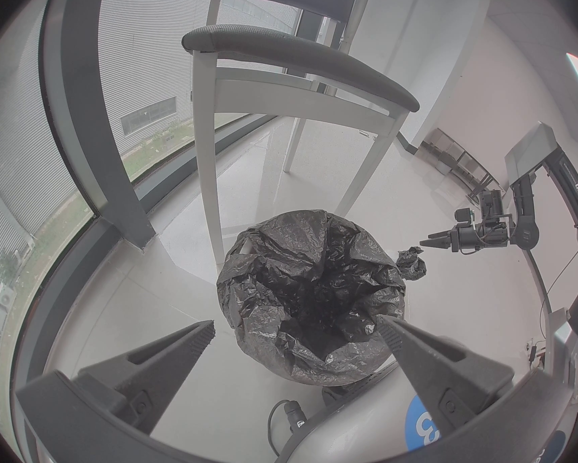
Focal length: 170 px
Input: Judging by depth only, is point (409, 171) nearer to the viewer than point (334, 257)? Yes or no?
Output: no
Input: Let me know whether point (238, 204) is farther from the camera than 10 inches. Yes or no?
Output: yes
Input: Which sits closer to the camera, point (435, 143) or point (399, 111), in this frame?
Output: point (399, 111)
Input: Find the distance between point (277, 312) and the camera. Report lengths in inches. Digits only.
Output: 6.4
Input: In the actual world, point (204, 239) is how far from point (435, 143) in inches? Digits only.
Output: 137.9
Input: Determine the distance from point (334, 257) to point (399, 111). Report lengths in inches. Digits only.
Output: 12.0
